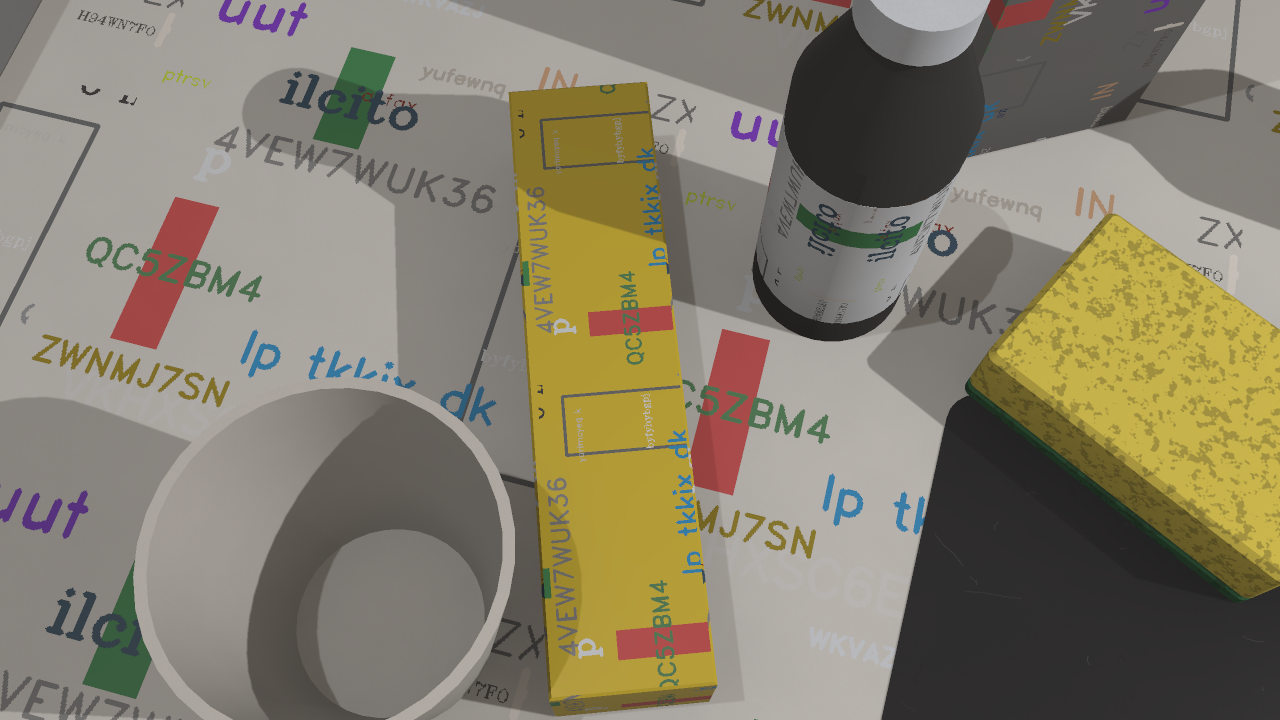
is the cup at pixel (326, 558) behind point (1240, 158) depth-wise No
From this vantage point, how far off is point (1044, 123)? The depth is 430 millimeters.
does the box at pixel (607, 408) sit further than 500 millimeters away from the lens No
Is it the case that the bottle at pixel (866, 161) is closer to the camera than point (725, 530)? Yes
Estimate how far from the lens point (570, 635) is. 335 millimeters or so.
is point (738, 412) more distant from the lens than point (420, 451) Yes
